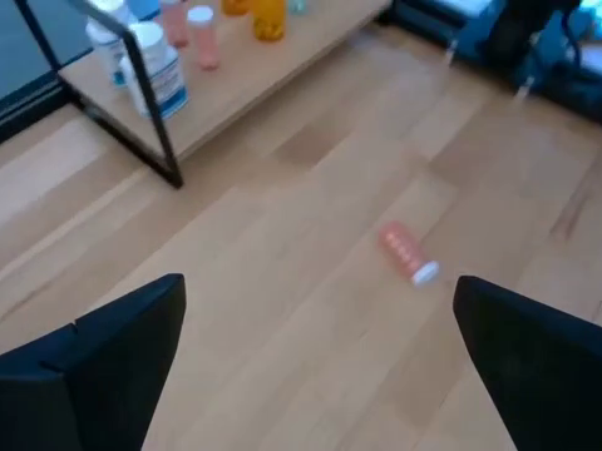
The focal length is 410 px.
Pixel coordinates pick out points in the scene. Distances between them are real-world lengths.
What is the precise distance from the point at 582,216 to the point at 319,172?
0.281 metres

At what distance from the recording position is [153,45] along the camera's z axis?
0.357 m

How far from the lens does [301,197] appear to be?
432 mm

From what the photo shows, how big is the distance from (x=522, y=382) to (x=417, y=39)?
595mm

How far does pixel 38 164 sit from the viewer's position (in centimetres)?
43.7

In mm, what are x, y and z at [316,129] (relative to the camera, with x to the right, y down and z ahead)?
(18, -114, 484)

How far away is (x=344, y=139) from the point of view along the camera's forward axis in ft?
1.567

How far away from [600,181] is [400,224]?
0.240 m

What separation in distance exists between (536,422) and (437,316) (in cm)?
30.6

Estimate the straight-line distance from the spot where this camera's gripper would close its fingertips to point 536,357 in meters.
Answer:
0.051

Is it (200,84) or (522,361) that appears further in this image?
(200,84)

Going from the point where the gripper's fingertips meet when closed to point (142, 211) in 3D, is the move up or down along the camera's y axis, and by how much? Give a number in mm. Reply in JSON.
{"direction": "up", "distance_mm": 35}

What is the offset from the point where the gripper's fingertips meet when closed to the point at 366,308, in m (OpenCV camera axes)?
(0.054, 0.056, 0.262)

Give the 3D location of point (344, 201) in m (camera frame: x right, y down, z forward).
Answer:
(0.045, -0.026, 0.432)

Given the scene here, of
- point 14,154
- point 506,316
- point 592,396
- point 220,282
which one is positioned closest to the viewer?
point 592,396

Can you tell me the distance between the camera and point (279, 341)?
1.153ft

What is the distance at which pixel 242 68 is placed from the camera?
1.535 feet

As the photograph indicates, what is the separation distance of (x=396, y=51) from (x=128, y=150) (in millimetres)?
381

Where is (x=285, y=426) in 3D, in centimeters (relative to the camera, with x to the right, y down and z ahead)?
(-1.3, 15.9, 31.7)

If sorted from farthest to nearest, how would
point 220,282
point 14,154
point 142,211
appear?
point 14,154
point 142,211
point 220,282

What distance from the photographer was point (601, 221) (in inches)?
17.19

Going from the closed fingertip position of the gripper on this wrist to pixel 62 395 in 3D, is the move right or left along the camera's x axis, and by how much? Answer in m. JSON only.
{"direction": "left", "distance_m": 0.040}

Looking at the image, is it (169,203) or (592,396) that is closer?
(592,396)

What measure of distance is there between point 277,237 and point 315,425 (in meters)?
0.174

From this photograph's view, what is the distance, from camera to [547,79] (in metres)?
0.519

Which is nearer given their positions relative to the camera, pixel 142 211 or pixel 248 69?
pixel 142 211

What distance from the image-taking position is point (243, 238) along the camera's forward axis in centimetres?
40.2
